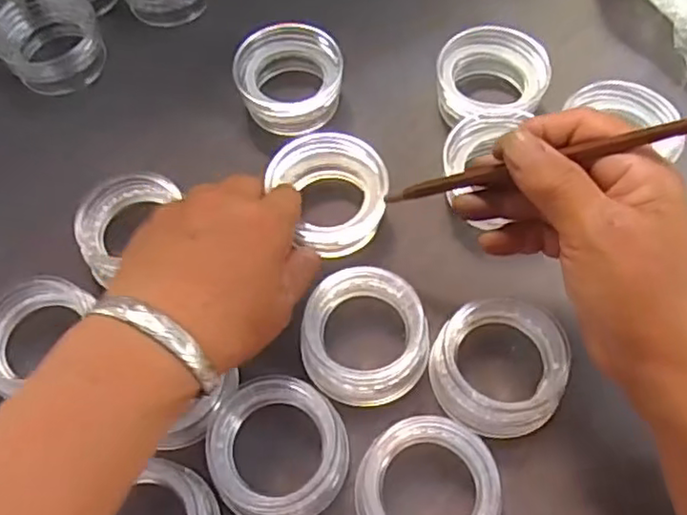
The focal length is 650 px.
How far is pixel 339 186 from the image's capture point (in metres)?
0.401

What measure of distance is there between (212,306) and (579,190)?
0.152 meters

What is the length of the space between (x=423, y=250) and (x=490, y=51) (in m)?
0.138

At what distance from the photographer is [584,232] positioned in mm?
247

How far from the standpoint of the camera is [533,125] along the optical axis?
0.279 metres

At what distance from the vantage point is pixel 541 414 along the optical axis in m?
0.318

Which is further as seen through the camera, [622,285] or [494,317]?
[494,317]

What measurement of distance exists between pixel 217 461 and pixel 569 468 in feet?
0.553

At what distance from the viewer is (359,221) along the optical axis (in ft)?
1.177

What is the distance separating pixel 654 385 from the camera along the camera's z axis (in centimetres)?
24.0

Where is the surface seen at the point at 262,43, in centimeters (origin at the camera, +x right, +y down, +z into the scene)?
(-5.1, -13.6, 41.0)

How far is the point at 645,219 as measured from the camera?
0.244 meters

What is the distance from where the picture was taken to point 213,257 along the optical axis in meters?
0.267

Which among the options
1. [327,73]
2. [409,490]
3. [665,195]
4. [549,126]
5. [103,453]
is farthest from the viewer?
[327,73]

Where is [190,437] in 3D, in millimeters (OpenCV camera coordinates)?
(-76, 89, 319)

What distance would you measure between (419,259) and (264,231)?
0.119 metres

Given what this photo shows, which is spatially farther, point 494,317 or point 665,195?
point 494,317

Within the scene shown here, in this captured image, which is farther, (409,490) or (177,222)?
(409,490)

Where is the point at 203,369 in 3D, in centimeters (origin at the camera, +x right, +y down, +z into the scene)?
(-5.5, 4.4, 25.2)

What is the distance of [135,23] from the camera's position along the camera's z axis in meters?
0.479

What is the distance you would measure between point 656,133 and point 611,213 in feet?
0.126

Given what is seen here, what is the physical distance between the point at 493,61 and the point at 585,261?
210 millimetres

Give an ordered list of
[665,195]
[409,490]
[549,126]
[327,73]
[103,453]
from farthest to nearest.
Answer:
[327,73], [409,490], [549,126], [665,195], [103,453]
